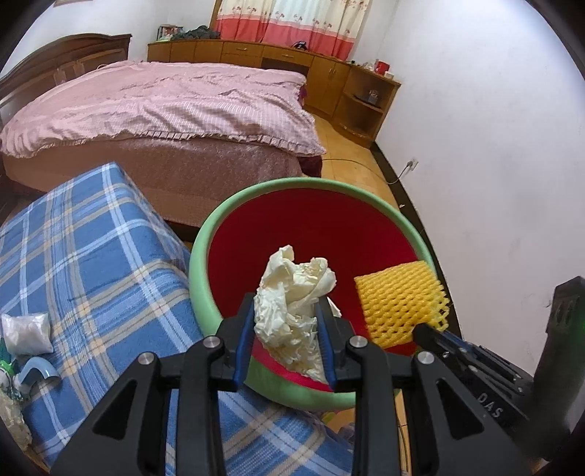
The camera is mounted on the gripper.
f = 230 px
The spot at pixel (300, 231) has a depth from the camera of 30 cm.
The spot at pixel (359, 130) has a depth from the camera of 213 cm.
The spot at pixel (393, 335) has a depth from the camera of 15 cm.
